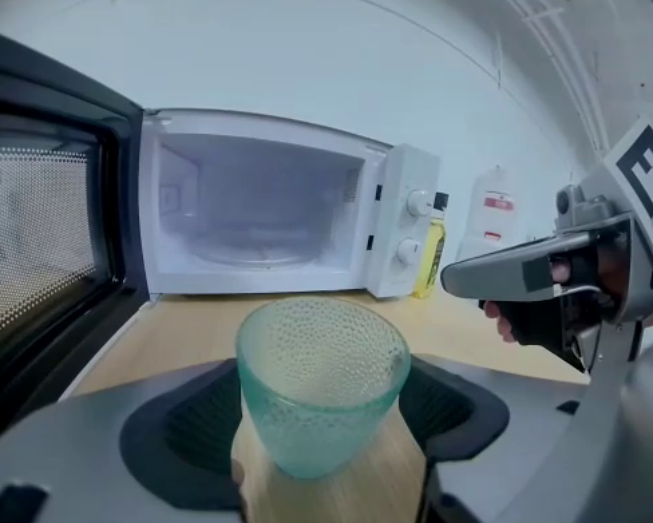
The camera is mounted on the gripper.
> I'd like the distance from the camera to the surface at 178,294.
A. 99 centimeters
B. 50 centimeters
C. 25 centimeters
C.
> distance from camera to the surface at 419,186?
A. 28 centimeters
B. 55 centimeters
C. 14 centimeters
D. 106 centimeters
A.
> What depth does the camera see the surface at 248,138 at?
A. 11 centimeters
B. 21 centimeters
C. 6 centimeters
B.
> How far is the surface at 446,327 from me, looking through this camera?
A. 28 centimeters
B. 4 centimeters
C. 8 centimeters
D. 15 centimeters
A.
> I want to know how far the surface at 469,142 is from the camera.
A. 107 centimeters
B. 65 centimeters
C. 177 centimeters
A.
